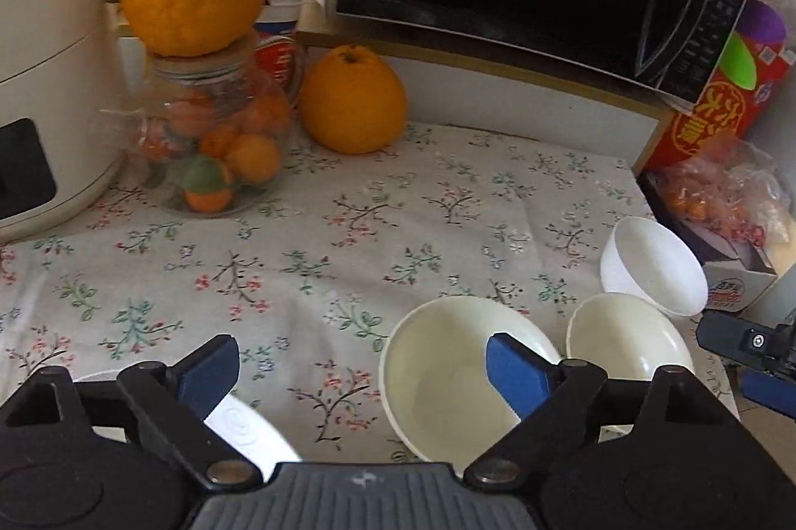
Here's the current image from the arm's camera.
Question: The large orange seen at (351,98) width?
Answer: approximately 9 cm

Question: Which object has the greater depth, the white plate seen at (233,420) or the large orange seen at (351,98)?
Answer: the large orange

